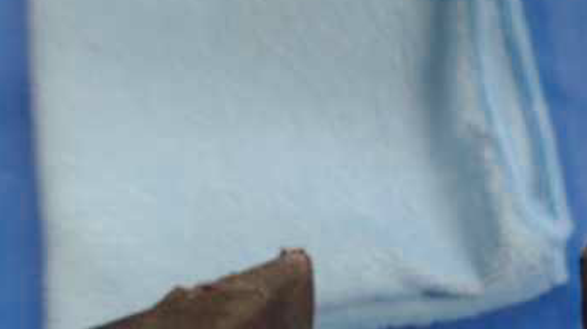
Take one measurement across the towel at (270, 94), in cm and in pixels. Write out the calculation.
True size ≈ 14.3 cm
Edges: (35, 120), (535, 67)
Apparent size = sqrt((535 - 35)^2 + (120 - 67)^2) = 503 px
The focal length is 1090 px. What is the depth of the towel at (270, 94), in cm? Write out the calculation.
Depth = focal length * true size / apparent size = 1090 * 14.3 / 503 = 31.0 cm
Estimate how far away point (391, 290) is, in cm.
28.2
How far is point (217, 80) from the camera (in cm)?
30.9
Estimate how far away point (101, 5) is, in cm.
32.1
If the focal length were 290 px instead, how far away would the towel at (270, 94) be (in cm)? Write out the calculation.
Depth = focal length * true size / apparent size = 290 * 14.3 / 503 = 8.2 cm
